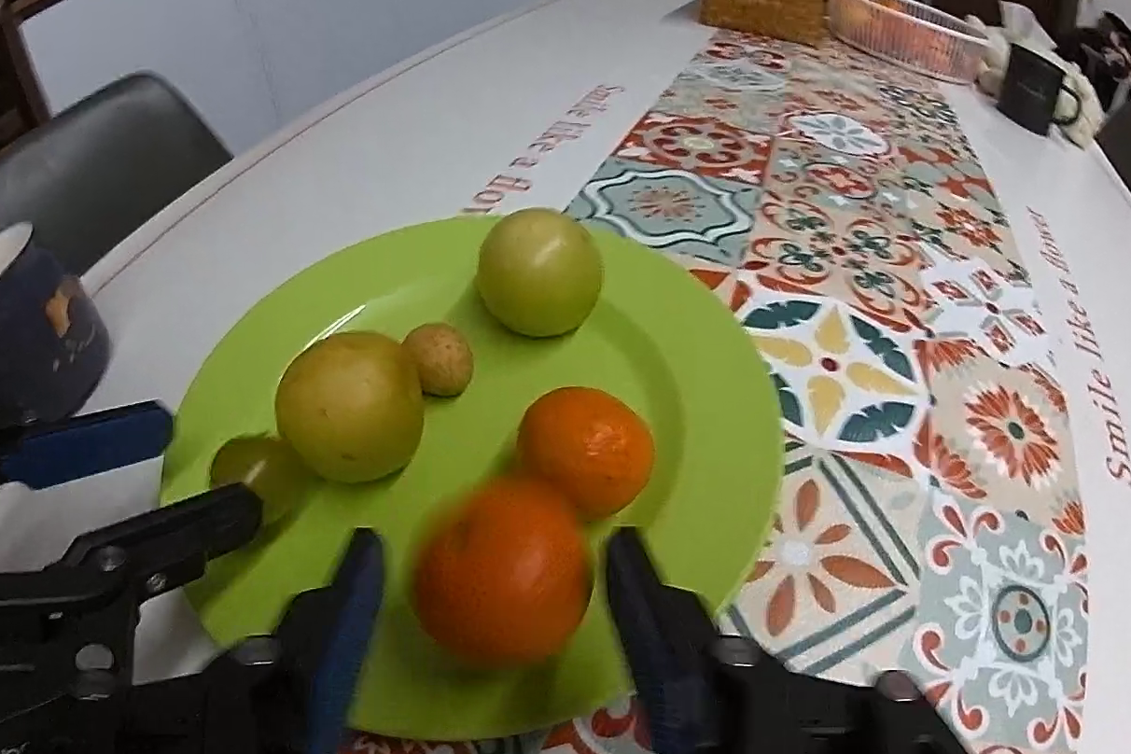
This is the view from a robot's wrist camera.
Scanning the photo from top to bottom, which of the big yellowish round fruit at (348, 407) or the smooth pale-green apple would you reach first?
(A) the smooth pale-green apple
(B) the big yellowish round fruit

(A)

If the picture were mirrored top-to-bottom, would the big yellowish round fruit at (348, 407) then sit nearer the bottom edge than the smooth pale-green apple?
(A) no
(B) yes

(A)

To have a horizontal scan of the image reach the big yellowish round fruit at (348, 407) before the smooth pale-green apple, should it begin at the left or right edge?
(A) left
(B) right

(A)

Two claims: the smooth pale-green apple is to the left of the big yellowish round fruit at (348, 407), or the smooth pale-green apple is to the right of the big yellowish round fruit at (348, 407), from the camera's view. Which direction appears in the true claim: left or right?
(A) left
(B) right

(B)

